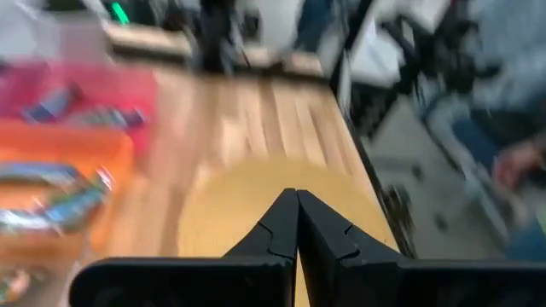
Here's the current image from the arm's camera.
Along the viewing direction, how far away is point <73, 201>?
Point <73, 201> lies at roughly 40 centimeters from the camera.
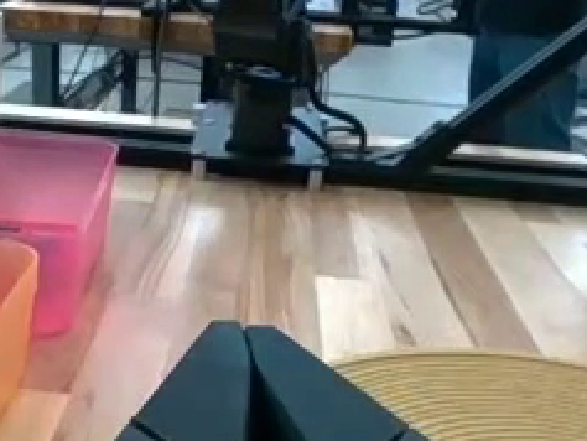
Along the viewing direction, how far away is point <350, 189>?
Point <350, 189> lies at roughly 77 centimeters from the camera.
